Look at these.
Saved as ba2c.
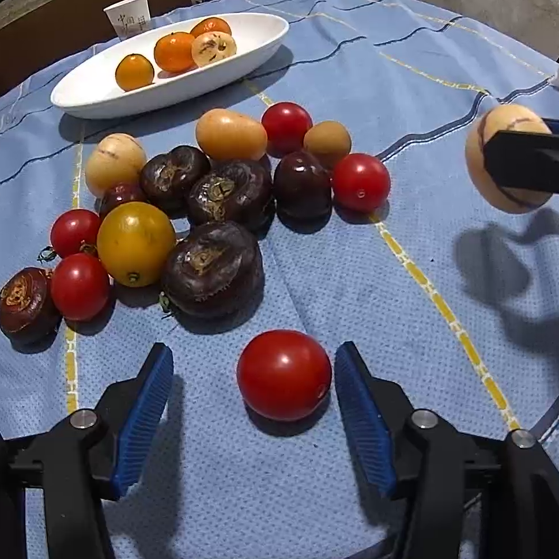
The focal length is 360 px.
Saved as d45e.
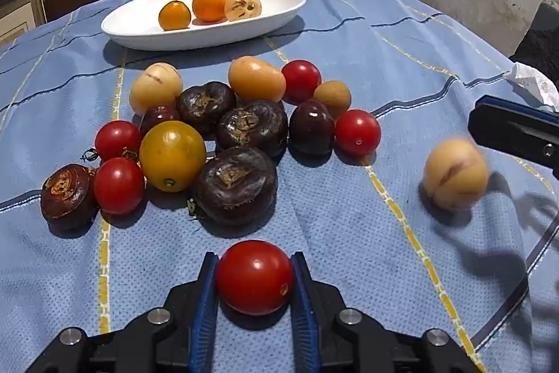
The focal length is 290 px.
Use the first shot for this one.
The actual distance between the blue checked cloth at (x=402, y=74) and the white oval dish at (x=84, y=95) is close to 12.5 inches.
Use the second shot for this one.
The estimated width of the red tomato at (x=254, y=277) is 1.1 inches.
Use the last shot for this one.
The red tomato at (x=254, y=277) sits 4.0 inches from the camera.
